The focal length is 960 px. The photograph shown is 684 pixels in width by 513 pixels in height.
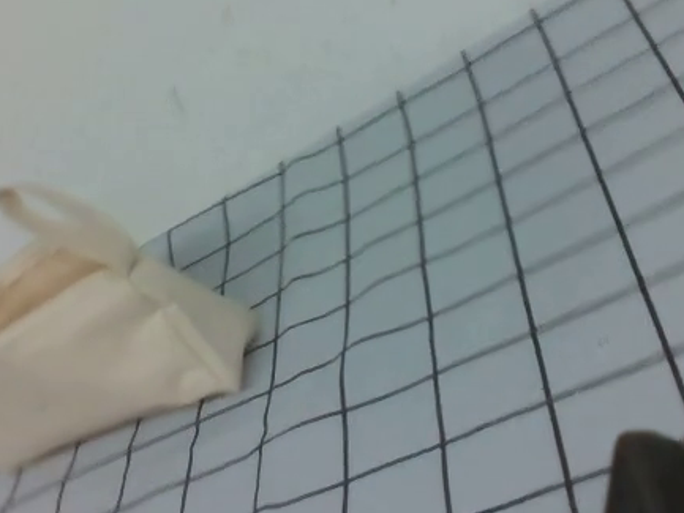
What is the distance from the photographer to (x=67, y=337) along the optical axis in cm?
49.1

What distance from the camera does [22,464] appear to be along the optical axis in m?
0.594

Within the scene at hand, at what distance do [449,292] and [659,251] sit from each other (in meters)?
0.104

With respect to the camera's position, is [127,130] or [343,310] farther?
[127,130]

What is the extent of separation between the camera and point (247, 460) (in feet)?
1.561

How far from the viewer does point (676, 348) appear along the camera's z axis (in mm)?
377

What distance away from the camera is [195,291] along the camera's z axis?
1.665 feet

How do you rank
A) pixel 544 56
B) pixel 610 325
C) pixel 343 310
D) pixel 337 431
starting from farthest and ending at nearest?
1. pixel 544 56
2. pixel 343 310
3. pixel 337 431
4. pixel 610 325

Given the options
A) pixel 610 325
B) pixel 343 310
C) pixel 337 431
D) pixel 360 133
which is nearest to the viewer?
pixel 610 325

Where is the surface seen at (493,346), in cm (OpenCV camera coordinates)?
(6.8, 4.0, 43.4)

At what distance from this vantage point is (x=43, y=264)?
51.7 centimetres

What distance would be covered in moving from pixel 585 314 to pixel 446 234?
114mm

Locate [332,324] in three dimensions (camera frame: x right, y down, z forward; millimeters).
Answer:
(-5, 37, 516)

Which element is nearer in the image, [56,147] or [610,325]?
[610,325]

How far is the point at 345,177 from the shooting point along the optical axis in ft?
2.023

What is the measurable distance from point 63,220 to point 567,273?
254 mm

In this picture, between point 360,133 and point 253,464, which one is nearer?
point 253,464

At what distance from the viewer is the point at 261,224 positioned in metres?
0.636

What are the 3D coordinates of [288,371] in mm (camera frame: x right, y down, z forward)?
(-28, 61, 507)

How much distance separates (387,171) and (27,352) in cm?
23.8

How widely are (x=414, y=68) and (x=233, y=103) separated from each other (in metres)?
0.123

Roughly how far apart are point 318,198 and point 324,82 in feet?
0.262

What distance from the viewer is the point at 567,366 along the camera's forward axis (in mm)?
401
